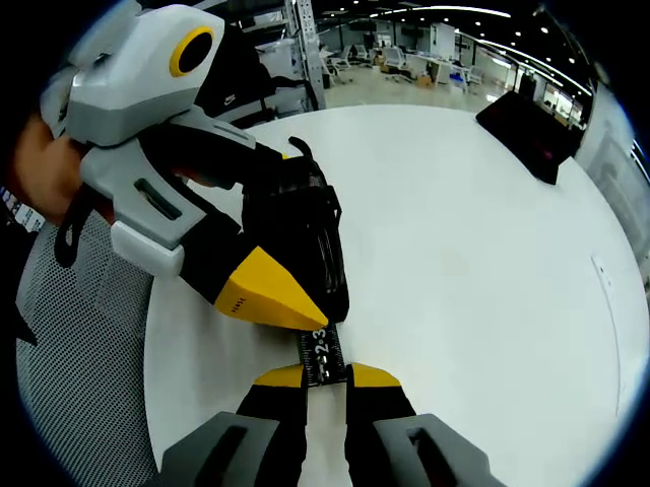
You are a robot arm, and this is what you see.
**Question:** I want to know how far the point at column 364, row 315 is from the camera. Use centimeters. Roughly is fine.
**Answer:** 15

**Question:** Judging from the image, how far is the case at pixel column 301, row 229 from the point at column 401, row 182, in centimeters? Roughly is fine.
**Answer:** 17

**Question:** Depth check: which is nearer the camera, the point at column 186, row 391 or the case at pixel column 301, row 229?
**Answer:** case at pixel column 301, row 229

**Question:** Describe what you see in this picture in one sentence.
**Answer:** At a white table in an office, a yellow-tipped gripper at the bottom meets a black strip with white markings, while another hand-held grey and yellow gripper is beside a black pouch-like item.

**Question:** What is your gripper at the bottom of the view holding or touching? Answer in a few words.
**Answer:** A black strip with white markings

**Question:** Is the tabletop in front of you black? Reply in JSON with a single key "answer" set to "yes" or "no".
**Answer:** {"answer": "no"}

